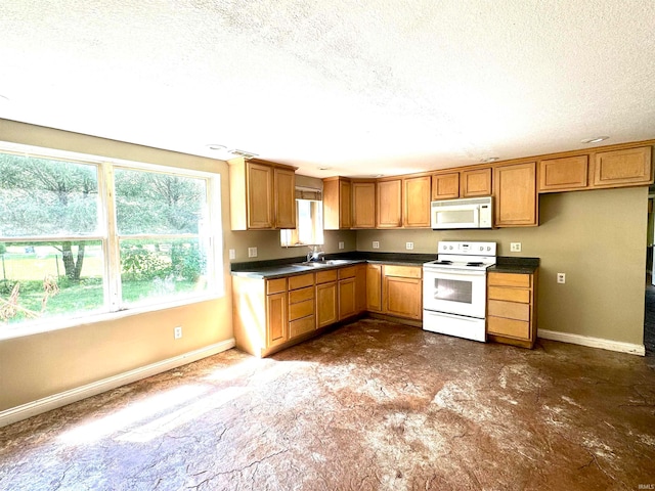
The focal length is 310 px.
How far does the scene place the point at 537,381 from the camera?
2.84 m

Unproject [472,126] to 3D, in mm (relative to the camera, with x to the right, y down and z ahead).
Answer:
(1194, -983, 2590)

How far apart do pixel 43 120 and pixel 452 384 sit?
12.8 feet

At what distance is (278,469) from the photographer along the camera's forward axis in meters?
1.83

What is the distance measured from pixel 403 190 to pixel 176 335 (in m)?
3.61

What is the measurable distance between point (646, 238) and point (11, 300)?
5.87 m

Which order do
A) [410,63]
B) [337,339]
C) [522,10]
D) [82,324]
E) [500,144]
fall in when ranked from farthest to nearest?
[337,339] → [500,144] → [82,324] → [410,63] → [522,10]

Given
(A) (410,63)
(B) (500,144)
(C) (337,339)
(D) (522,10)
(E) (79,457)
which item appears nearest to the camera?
(D) (522,10)

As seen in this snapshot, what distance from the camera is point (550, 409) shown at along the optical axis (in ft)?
7.82

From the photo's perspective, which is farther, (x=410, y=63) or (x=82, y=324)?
(x=82, y=324)

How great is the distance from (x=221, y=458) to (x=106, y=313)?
178cm

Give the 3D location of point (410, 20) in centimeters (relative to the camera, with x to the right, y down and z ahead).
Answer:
(34, -92, 128)

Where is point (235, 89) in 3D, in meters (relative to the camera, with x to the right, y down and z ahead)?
(-0.54, -0.93, 1.87)

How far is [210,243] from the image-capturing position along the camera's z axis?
369cm

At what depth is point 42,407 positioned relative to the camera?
8.00ft

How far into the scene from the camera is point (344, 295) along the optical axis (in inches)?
177

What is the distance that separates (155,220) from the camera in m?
3.23

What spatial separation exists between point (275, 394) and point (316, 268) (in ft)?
5.52

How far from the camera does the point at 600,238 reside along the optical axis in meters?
3.58

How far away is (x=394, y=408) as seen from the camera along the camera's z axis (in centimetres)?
244

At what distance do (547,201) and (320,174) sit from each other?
9.72 ft

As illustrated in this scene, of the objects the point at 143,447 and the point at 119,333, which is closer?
the point at 143,447
